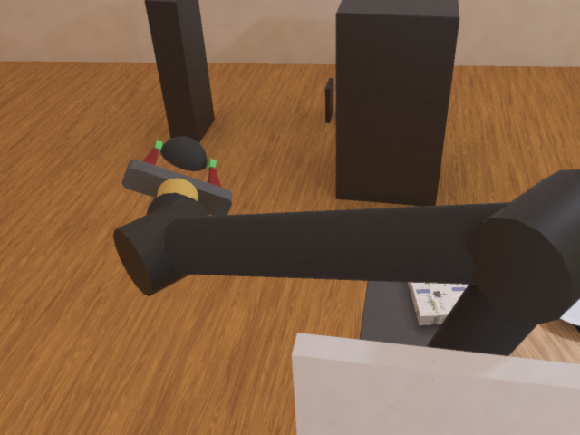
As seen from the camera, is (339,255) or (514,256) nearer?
(514,256)

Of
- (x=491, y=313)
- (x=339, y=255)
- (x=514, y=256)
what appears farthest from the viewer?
(x=339, y=255)

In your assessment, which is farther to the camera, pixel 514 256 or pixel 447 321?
pixel 447 321

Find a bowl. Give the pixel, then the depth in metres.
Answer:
(185, 153), 0.940 metres

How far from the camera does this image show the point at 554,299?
426 millimetres

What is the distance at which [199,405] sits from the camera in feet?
6.616

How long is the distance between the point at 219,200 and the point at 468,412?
548 mm

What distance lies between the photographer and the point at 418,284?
1100 millimetres

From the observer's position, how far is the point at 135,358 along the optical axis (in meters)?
2.199

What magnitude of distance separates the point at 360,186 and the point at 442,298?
1840mm

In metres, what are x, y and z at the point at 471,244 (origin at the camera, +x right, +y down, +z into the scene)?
(0.148, 0.022, 0.470)

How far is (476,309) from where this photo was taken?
1.713 feet

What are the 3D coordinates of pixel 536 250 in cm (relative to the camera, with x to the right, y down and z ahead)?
(18.1, 2.4, 42.0)

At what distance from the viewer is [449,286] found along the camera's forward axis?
109.0cm

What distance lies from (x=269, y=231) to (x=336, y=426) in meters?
0.235

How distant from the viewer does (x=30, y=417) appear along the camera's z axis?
79.49 inches

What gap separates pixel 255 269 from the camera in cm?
63.5

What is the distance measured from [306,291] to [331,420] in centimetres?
201.5
